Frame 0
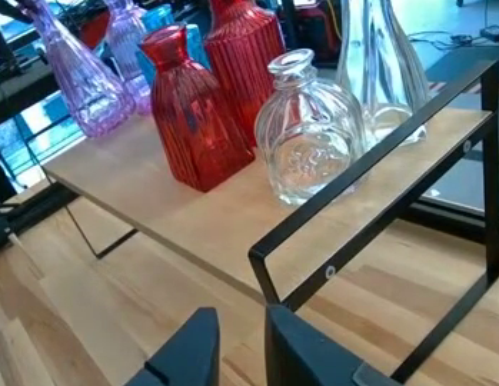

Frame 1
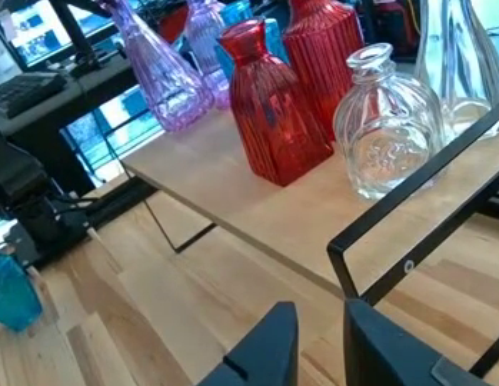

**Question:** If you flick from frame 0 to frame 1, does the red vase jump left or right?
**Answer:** right

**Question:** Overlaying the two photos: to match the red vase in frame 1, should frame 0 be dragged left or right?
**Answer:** right

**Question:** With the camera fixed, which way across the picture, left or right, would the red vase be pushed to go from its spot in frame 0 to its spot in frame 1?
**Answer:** right

